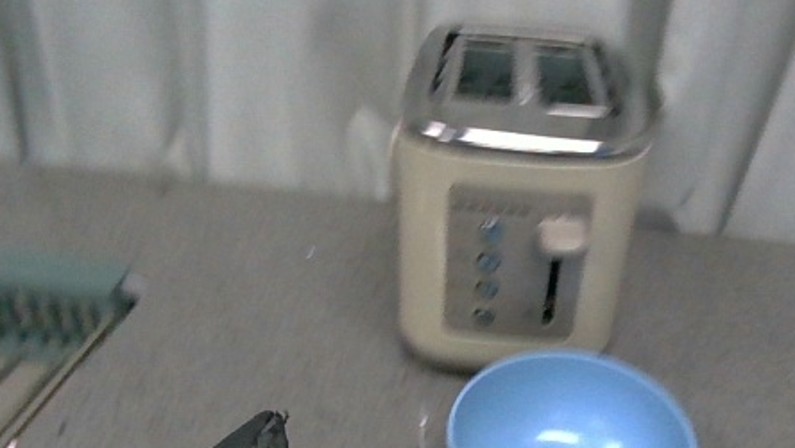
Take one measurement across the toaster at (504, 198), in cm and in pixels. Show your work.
Real span ≈ 14.6 cm
Edge pixels: (396, 190), (637, 208)
Span in pixels = √((637 - 396)² + (208 - 190)²) = 242 px
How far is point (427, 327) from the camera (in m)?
0.473
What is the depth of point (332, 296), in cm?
57.0
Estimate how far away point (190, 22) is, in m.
0.637
